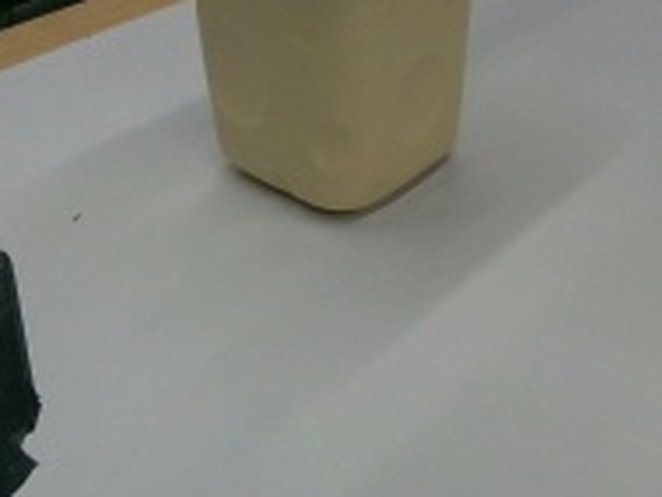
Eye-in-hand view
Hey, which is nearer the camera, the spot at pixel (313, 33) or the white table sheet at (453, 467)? The white table sheet at (453, 467)
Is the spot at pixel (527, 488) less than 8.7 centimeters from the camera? No
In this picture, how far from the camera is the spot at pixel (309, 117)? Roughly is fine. 27 centimeters
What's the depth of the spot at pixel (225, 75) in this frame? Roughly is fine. 29 centimeters
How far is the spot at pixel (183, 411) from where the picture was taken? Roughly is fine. 23 centimeters
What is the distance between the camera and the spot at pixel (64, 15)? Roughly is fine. 52 centimeters
